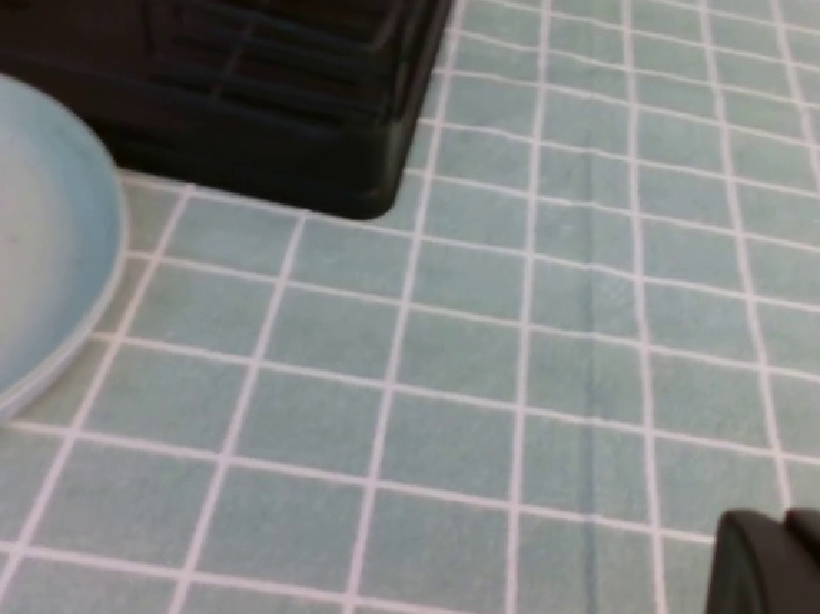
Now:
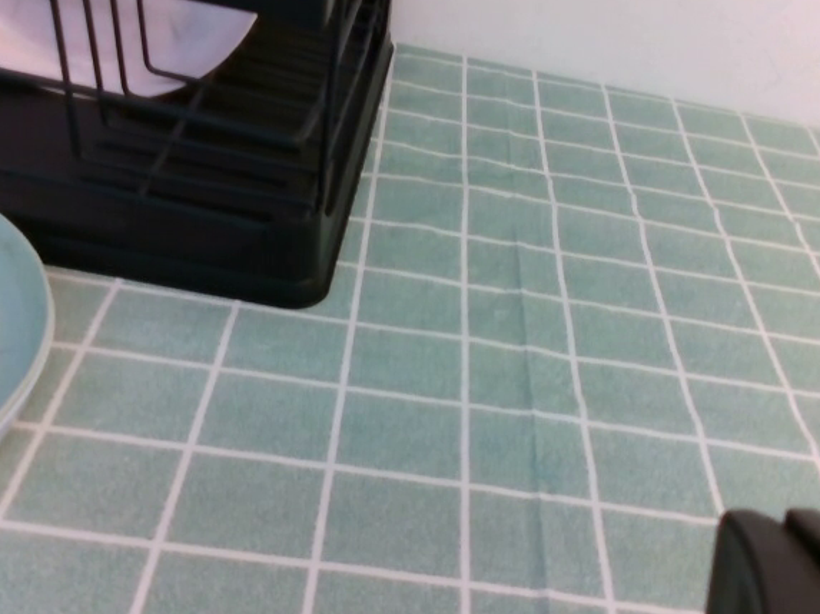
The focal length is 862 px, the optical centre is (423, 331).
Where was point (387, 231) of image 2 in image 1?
[457, 135]
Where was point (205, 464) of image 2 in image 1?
[270, 380]
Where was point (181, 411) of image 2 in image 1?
[248, 325]
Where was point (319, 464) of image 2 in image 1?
[379, 383]
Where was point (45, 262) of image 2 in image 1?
[119, 166]
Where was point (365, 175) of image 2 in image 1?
[438, 71]
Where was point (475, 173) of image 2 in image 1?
[553, 70]
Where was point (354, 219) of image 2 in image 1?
[424, 121]
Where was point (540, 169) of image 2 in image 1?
[622, 65]
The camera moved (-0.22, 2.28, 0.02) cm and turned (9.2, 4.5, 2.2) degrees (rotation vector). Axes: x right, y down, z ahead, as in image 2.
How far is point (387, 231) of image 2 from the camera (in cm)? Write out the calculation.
Same point in image 1: (457, 135)
Lens distortion: small
Without the rotation = (457, 135) rotated by (-9.2, -4.5, -2.2) degrees = (384, 277)
Disparity in y = 277 - 231 = 46 px
Pixels from centre = 277 - 331 = -54 px
Depth = (focal length * move down - pixels from centre * move ahead) / disparity = (862 * 2.28 - (-54) * 0.02) / 46 = (1965.36 - (-1.08)) / 46 = 1966.44 / 46 = 42.7 cm
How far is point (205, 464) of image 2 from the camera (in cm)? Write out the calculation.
Same point in image 1: (270, 380)
Lens distortion: small
Without the rotation = (270, 380) rotated by (-9.2, -4.5, -2.2) degrees = (199, 531)
Disparity in y = 531 - 464 = 67 px
Pixels from centre = 531 - 331 = 200 px
Depth = (focal length * move down - pixels from centre * move ahead) / disparity = (862 * 2.28 - 200 * 0.02) / 67 = (1965.36 - 4) / 67 = 1961.36 / 67 = 29.3 cm
